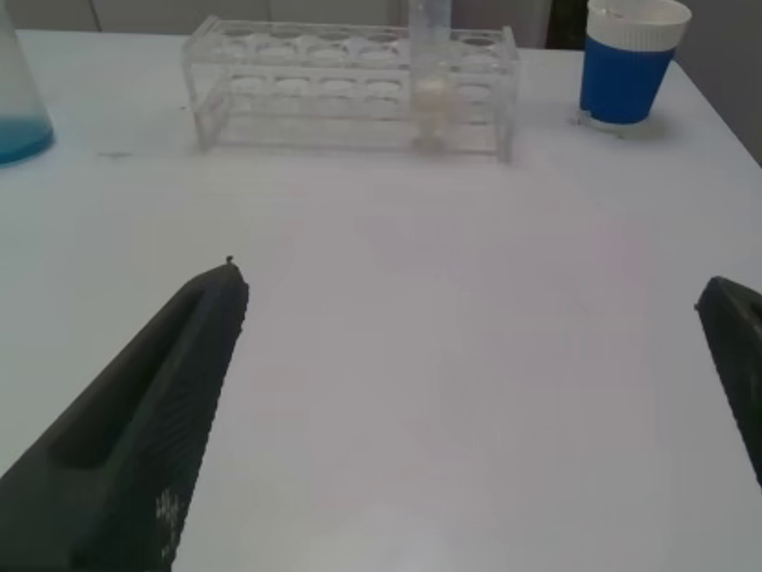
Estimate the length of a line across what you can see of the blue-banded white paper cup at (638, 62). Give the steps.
Real span ≈ 6.1 cm
Opposite edges: (586, 58), (667, 65)
Span in the image = √((667 - 586)² + (65 - 58)²) = 81 px
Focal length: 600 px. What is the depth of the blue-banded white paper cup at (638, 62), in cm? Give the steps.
Depth = focal length × real span / span in the image = 600 × 6.1 / 81 = 45.2 cm
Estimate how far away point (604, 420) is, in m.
0.28
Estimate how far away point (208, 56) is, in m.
0.43
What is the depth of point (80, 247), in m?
0.37
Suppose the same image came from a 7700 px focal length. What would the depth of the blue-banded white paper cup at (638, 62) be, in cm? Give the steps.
Depth = focal length × real span / span in the image = 7700 × 6.1 / 81 = 579.9 cm
